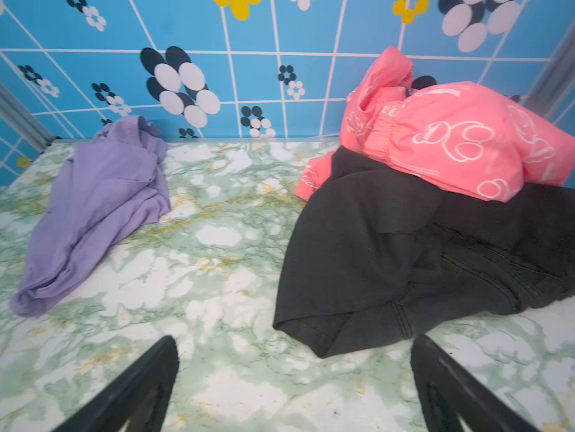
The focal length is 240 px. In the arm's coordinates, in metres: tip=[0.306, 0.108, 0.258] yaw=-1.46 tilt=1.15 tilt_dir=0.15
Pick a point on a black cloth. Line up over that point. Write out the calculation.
Black cloth: pixel (406, 255)
Spot straight below the gripper: (306, 395)
Offset right in the image ≈ 0.129 m
Offset up in the image ≈ 0.121 m
Image right, in the arm's axes = (cos(yaw), sin(yaw)) = (cos(-1.46), sin(-1.46)) = (0.111, -0.994)
Image up, in the arm's axes = (-sin(yaw), cos(yaw)) = (0.994, 0.111)
Move = offset right × image right + offset up × image up = 0.129 × (0.111, -0.994) + 0.121 × (0.994, 0.111) = (0.135, -0.115) m
Goal = tip + move = (0.306, 0.108) + (0.135, -0.115) = (0.441, -0.007) m
Distance to move = √(0.135² + (-0.115)²) = 0.177 m
Lined up to begin with (within 0.02 m)? 0.177 ≥ 0.02, so no
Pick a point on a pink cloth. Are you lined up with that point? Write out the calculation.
Pink cloth: pixel (457, 135)
Spot straight below the gripper: (306, 395)
Offset right in the image ≈ 0.164 m
Offset up in the image ≈ 0.185 m
Image right, in the arm's axes = (cos(yaw), sin(yaw)) = (cos(-1.46), sin(-1.46)) = (0.111, -0.994)
Image up, in the arm's axes = (-sin(yaw), cos(yaw)) = (0.994, 0.111)
Move = offset right × image right + offset up × image up = 0.164 × (0.111, -0.994) + 0.185 × (0.994, 0.111) = (0.202, -0.142) m
Goal = tip + move = (0.306, 0.108) + (0.202, -0.142) = (0.508, -0.034) m
Distance to move = √(0.202² + (-0.142)²) = 0.247 m
Lined up (within 0.02 m)? 0.247 ≥ 0.02, so no
